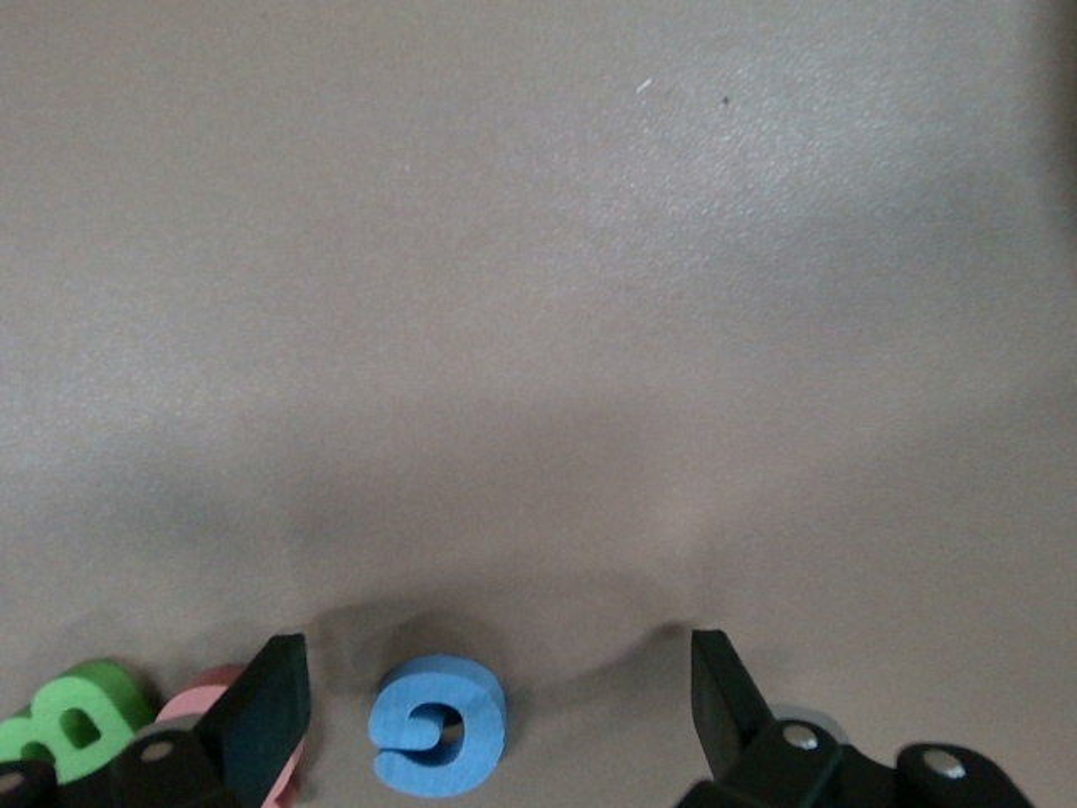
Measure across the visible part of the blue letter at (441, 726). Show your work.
Physical size ≈ 3.2 cm
Edge pixels: (367, 726), (505, 726)
Apparent size = 505 - 367 = 138 px
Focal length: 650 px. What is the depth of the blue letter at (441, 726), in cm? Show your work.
Depth = focal length · physical size / apparent size = 650 · 3.2 / 138 = 15.1 cm
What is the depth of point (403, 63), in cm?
13.9
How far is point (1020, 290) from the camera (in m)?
0.146
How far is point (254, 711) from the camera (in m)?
0.121
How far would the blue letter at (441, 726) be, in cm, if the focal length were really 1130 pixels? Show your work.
Depth = focal length · physical size / apparent size = 1130 · 3.2 / 138 = 26.2 cm
